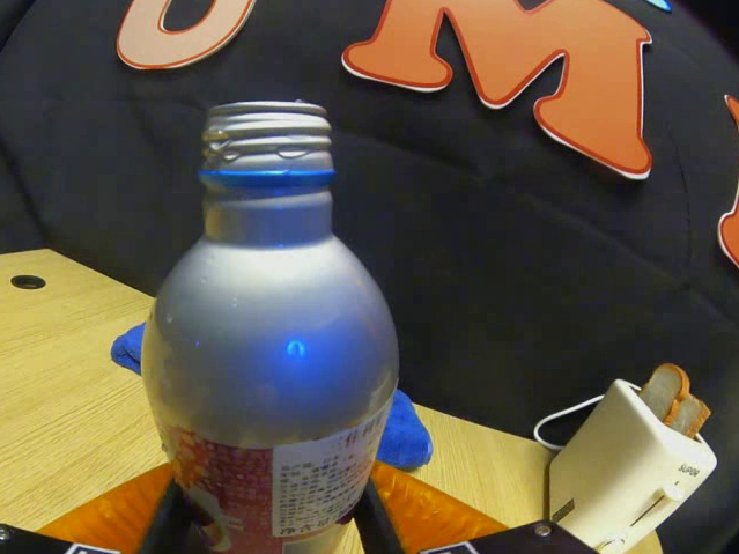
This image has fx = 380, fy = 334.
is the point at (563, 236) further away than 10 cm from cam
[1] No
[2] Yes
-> [2]
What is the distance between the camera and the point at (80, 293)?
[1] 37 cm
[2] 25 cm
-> [1]
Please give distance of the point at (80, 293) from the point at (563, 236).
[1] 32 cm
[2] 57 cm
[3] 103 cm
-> [2]
